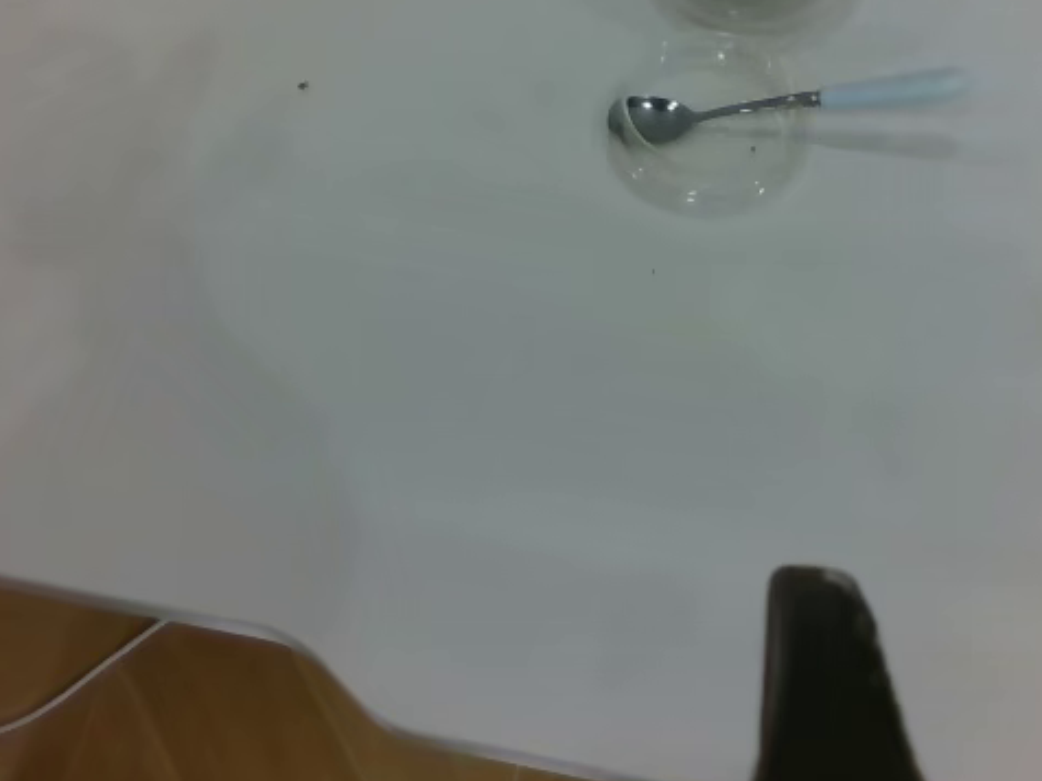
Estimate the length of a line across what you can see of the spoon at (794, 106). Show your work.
Actual span ≈ 15.6 cm
Edge pixels: (609, 123), (964, 91)
Apparent span = √((964 − 609)² + (123 − 91)²) = 356 px
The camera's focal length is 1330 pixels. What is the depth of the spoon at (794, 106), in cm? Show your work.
Depth = focal length × actual span ÷ apparent span = 1330 × 15.6 ÷ 356 = 58.3 cm
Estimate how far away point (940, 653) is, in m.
0.468
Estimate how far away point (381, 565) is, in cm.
49.3
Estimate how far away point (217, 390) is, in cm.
53.2
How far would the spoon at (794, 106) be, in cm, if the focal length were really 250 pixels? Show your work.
Depth = focal length × actual span ÷ apparent span = 250 × 15.6 ÷ 356 = 11.0 cm
